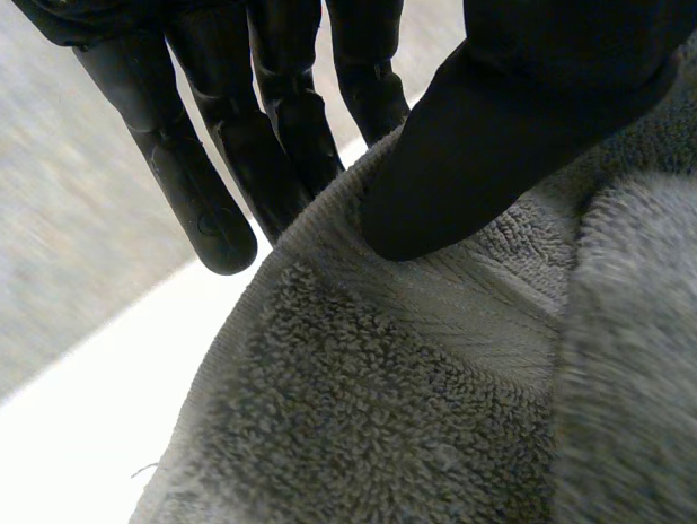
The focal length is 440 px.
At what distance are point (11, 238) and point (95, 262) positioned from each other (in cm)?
8.1

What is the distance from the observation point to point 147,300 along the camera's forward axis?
0.53 metres

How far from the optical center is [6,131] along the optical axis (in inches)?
17.85

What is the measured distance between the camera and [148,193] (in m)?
0.53

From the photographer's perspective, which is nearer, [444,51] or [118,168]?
[118,168]

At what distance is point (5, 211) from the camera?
45.9cm

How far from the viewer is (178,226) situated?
55.6cm

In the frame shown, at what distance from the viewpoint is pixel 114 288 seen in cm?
52.2

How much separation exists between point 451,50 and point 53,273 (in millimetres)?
705

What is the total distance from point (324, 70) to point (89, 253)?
402 mm

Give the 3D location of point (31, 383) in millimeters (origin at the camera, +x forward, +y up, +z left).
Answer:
(478, -133, 347)

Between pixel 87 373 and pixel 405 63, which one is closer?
pixel 87 373

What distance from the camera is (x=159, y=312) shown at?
483mm

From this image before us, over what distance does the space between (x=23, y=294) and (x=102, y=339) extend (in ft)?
0.30

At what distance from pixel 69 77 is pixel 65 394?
33.6 centimetres

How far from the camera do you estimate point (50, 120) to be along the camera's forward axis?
18.61 inches

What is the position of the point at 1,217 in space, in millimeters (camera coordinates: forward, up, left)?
(458, 47, 362)

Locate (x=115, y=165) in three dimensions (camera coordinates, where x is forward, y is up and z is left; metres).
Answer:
(0.512, 0.112, 0.270)

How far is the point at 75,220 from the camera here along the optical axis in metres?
0.49

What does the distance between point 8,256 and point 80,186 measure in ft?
0.34
